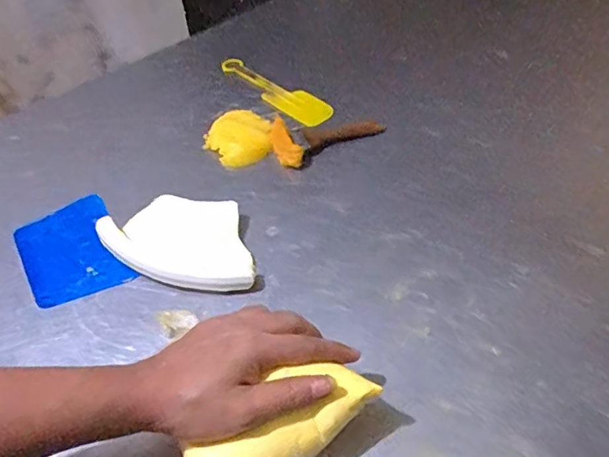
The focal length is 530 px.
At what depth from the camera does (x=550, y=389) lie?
1.309 feet

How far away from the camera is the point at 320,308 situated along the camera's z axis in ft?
1.503

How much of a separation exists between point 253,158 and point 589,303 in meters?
0.369

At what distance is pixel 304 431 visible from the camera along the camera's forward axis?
343 mm

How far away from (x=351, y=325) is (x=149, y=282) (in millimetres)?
191

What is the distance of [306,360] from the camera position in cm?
35.8

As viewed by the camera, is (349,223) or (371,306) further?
(349,223)

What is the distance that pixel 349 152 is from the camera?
59.9 centimetres

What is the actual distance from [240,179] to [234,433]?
325 millimetres

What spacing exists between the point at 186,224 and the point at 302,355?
21.7 centimetres

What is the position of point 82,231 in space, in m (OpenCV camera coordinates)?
(-0.217, 0.003, 0.516)

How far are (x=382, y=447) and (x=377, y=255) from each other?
0.179 metres

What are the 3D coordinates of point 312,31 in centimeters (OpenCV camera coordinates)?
(1.3, -30.3, 80.9)

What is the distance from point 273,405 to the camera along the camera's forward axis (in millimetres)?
328

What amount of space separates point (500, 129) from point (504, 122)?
0.010 m

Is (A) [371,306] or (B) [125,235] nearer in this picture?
(A) [371,306]

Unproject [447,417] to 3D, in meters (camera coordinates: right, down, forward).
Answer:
(0.105, 0.139, 0.386)

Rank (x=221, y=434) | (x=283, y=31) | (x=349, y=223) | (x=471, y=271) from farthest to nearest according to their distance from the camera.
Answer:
(x=283, y=31) → (x=349, y=223) → (x=471, y=271) → (x=221, y=434)

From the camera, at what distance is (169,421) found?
314 mm

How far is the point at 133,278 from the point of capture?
1.641 feet

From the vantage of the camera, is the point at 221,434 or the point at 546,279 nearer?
the point at 221,434

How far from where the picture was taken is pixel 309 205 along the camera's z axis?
0.551 metres

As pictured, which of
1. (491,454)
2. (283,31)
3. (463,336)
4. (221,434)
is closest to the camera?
(221,434)
